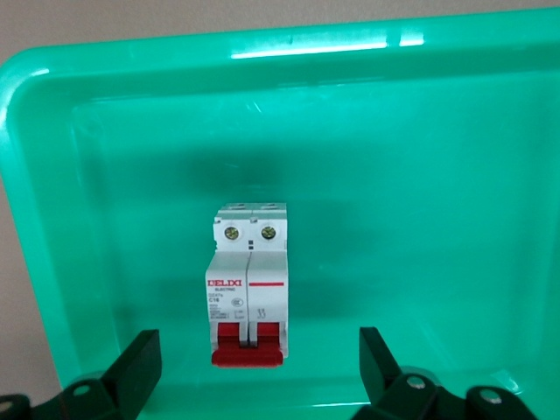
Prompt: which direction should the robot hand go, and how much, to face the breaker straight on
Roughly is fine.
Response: 0 centimetres left; 3 centimetres up

